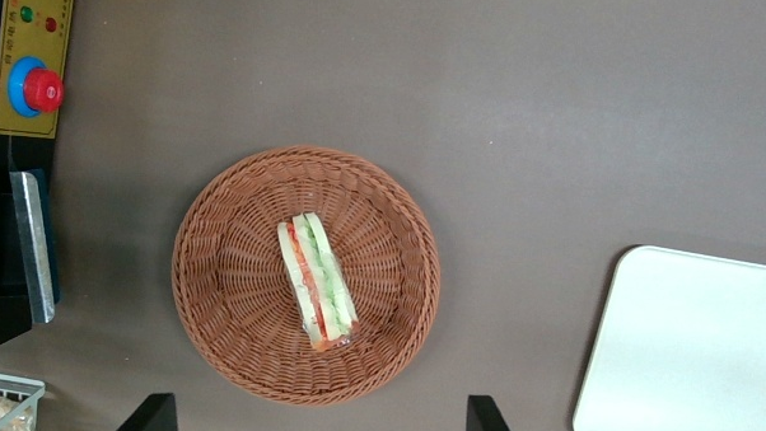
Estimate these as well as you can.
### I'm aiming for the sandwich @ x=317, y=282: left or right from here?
left

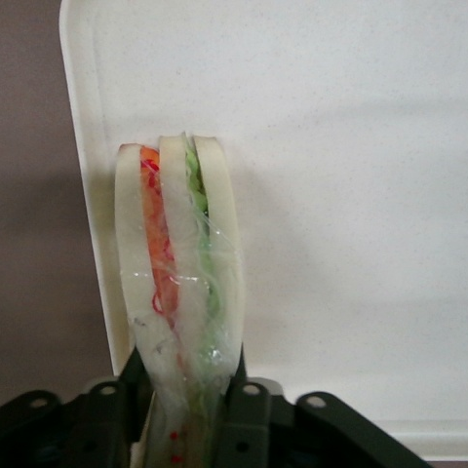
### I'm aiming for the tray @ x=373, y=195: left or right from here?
right

